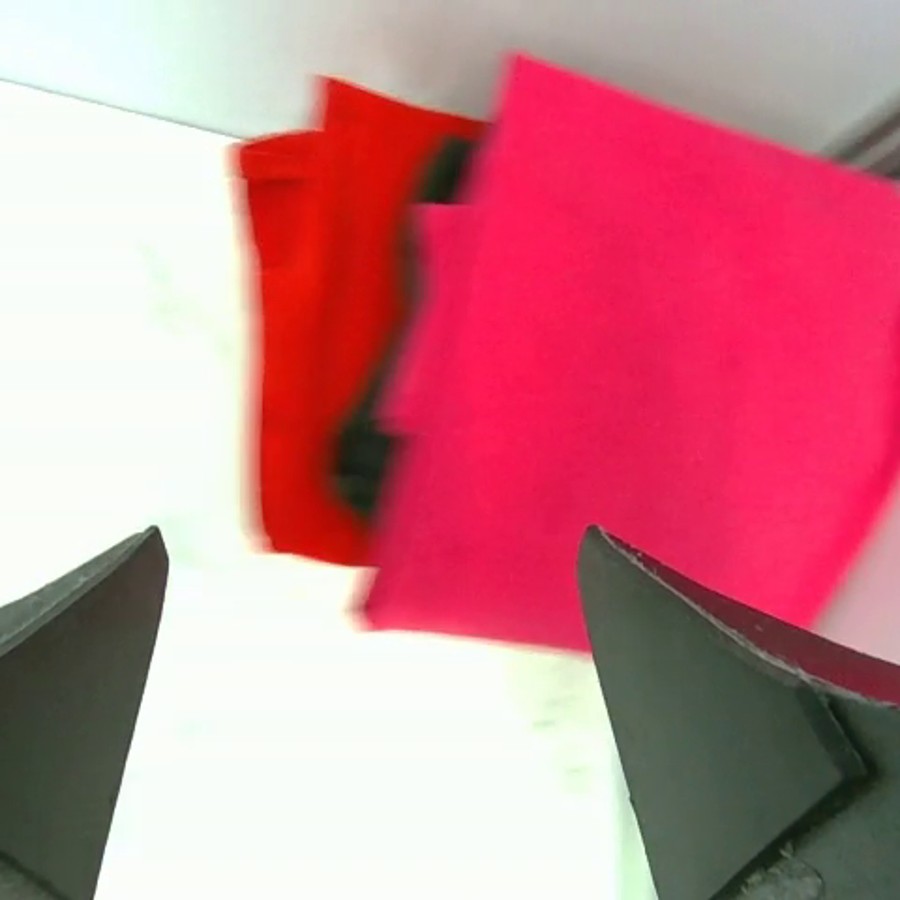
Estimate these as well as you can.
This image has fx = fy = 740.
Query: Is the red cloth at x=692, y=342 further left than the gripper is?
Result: No
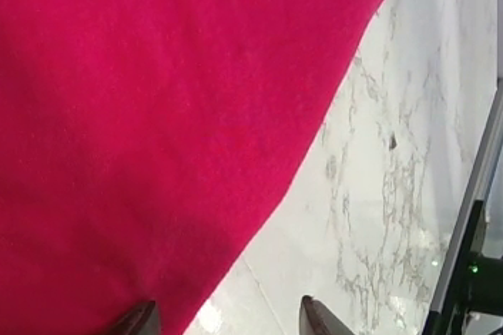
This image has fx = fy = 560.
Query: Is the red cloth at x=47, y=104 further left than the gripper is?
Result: Yes
